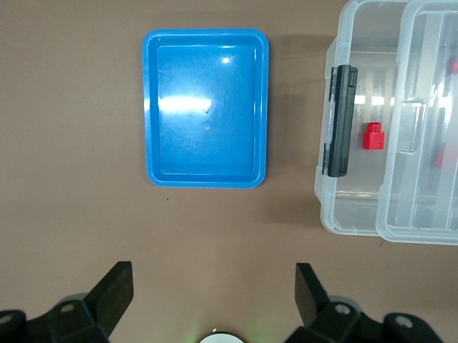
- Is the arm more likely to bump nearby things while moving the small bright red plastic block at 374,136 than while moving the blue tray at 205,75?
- no
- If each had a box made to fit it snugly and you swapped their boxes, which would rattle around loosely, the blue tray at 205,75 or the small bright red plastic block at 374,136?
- the small bright red plastic block
